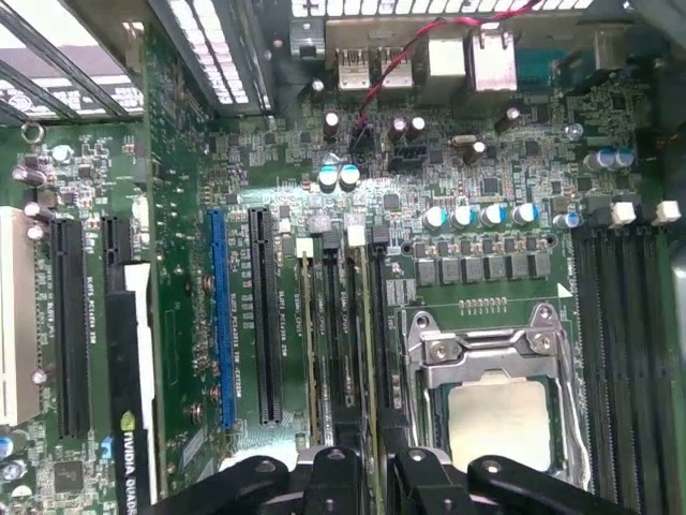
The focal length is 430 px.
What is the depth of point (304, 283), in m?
0.17
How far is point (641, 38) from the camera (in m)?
0.18
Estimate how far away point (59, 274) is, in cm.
17.4
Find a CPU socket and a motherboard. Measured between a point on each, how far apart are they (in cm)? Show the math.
CPU socket: at (498, 412), depth ≈ 18.0 cm
Motherboard: at (215, 161), depth ≈ 18.6 cm
Gap across the image ≈ 16.3 cm
Depth gap = 18.6 - 18.0 = 0.6 cm
Straight-line distance = sqrt(gap across the image^2 + depth gap^2) = sqrt(16.3^2 + 0.6^2) = 16.3 cm
